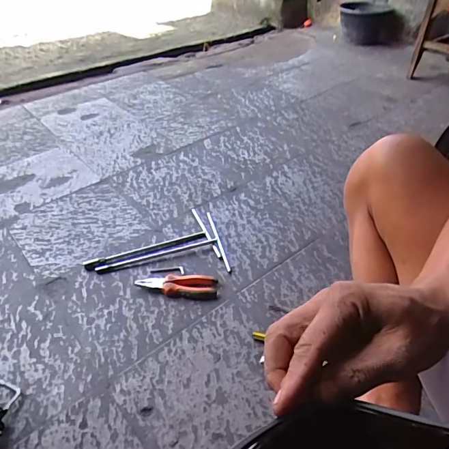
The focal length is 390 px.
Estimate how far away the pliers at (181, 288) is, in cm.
85.1
